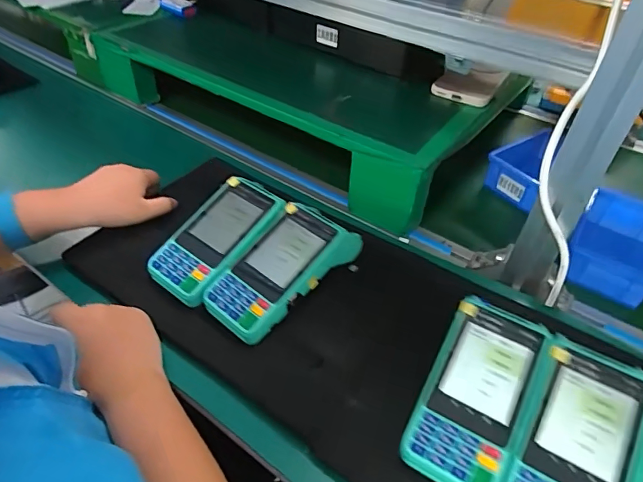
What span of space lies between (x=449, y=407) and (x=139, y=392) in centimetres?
25.7

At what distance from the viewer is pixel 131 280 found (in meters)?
0.471

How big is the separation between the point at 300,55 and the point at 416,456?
61.3 centimetres

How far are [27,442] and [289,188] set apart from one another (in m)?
0.439

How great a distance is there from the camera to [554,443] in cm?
33.3

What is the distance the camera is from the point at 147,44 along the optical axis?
27.33 inches

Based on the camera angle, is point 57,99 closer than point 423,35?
No

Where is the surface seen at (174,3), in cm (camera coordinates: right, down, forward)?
(-26.1, -42.4, 79.4)

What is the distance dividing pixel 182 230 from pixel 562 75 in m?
0.449

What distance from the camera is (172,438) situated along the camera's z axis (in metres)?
0.365

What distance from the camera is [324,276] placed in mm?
463

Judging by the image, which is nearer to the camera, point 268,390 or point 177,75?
point 268,390

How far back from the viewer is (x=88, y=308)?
15.52 inches

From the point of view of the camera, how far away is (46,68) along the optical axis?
0.830 m

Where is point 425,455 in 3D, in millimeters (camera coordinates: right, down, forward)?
(79, 163, 338)

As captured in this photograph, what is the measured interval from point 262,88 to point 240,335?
33.8cm

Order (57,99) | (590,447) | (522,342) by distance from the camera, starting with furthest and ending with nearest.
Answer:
(57,99) → (522,342) → (590,447)

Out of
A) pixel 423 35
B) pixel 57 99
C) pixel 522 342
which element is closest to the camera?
pixel 522 342

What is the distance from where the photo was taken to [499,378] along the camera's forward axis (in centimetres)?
36.1

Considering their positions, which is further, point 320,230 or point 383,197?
point 383,197

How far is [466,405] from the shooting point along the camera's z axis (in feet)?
1.162

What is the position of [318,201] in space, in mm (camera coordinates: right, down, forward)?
(-4, -53, 601)

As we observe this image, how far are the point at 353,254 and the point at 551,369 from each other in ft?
0.739
